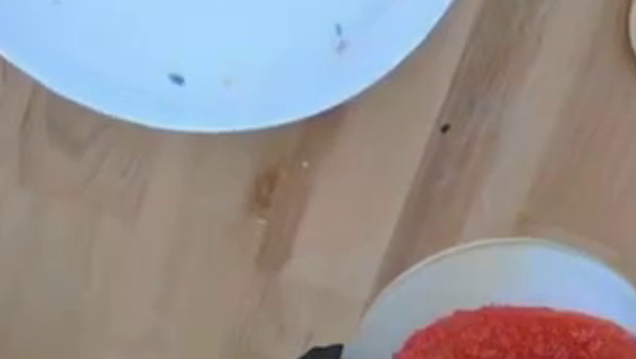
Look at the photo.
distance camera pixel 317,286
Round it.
Roughly 28 centimetres from the viewpoint.

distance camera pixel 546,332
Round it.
Roughly 8 centimetres from the viewpoint.

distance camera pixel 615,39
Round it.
Roughly 28 centimetres from the viewpoint.

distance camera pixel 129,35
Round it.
Roughly 26 centimetres from the viewpoint.

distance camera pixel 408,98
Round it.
Roughly 27 centimetres from the viewpoint.

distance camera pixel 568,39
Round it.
Roughly 27 centimetres from the viewpoint.

